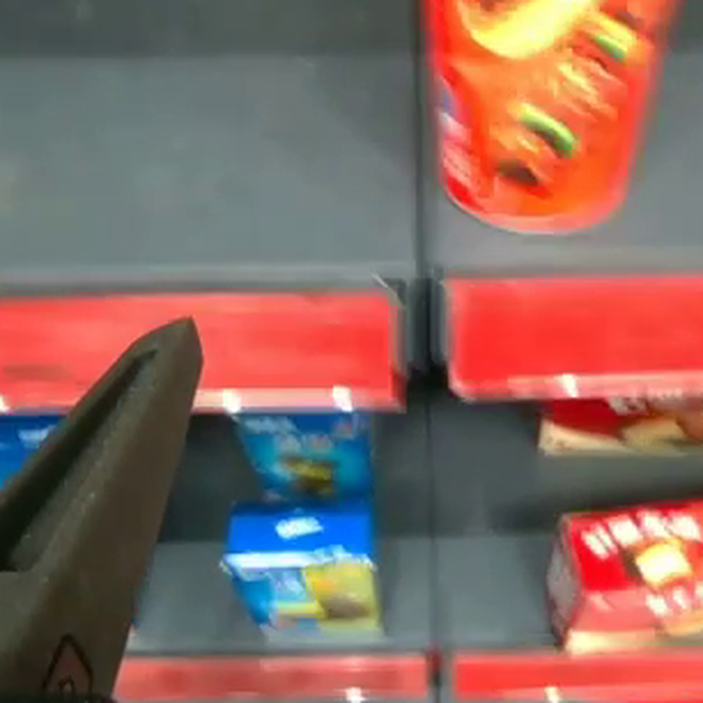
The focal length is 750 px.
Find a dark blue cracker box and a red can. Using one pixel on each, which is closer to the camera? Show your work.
Dark blue cracker box: pixel (308, 449), depth ≈ 58.8 cm
Red can: pixel (547, 24), depth ≈ 21.5 cm
Depths: 21.5 < 58.8
Closer: red can
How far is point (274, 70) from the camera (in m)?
0.34
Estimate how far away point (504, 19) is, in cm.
21.5
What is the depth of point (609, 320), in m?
0.26
